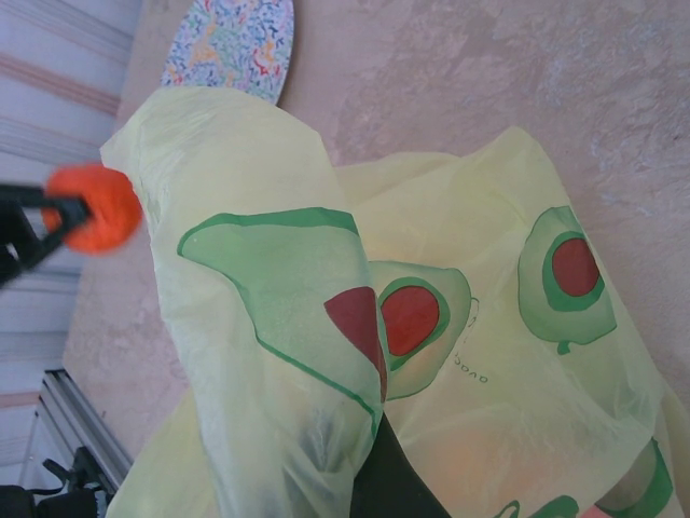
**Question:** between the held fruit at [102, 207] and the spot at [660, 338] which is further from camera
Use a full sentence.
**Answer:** Comparing how far the held fruit at [102, 207] and the spot at [660, 338] are from the camera, the farther is the held fruit at [102, 207].

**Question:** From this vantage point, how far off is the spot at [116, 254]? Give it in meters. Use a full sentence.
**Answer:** The camera sees the spot at [116, 254] at a depth of 0.602 meters.

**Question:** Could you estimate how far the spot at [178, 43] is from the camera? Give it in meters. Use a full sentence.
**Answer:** From where the picture was taken, the spot at [178, 43] is about 0.537 meters away.

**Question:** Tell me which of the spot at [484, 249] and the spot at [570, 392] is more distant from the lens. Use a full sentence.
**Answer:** Seen from the camera, of the spot at [484, 249] and the spot at [570, 392] the further one is the spot at [484, 249].

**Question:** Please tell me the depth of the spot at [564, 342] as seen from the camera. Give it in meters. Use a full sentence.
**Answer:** The camera is separated from the spot at [564, 342] by 0.205 meters.

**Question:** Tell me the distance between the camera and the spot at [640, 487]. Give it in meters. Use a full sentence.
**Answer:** Measured from the camera, the spot at [640, 487] is 0.176 meters away.

